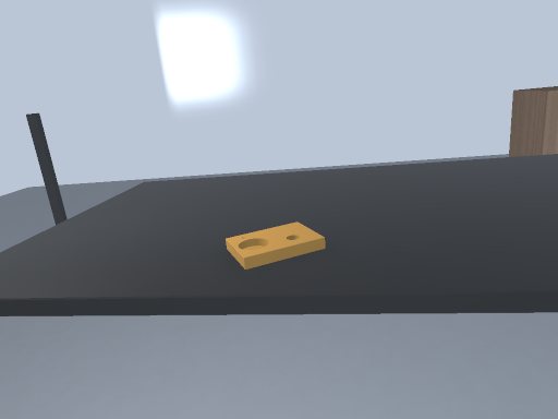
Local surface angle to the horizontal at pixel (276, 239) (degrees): 0
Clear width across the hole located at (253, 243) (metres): 0.05
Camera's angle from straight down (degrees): 74
